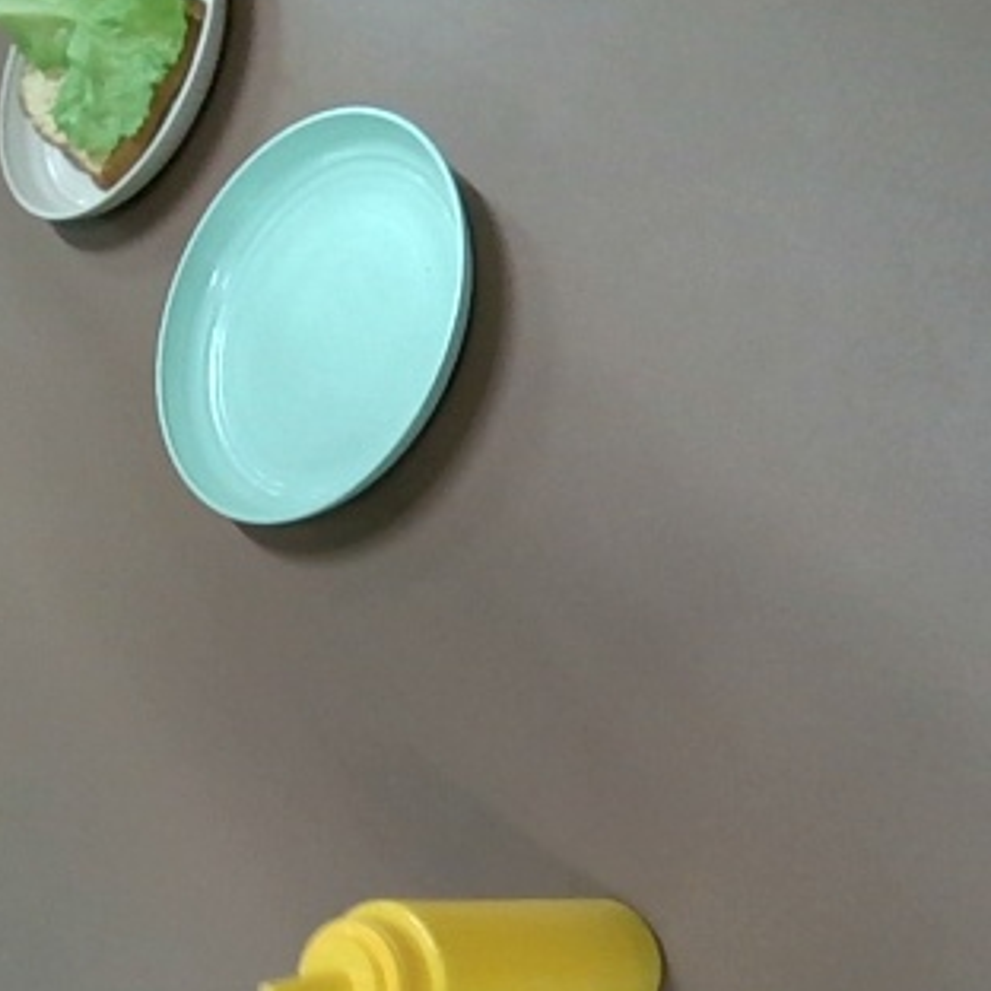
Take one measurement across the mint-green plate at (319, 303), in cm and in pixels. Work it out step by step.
Physical size ~ 19.6 cm
Opposite edges: (220, 509), (412, 125)
Size in pixels = sqrt((412 - 220)**2 + (509 - 125)**2) = 429 px
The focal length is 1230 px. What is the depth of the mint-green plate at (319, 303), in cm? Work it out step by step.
Depth = focal length * physical size / size in pixels = 1230 * 19.6 / 429 = 56.2 cm
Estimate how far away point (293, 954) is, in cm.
55.9
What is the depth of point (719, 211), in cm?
47.3
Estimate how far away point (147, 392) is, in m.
0.680
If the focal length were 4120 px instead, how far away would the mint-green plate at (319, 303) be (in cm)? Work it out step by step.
Depth = focal length * physical size / size in pixels = 4120 * 19.6 / 429 = 188.2 cm
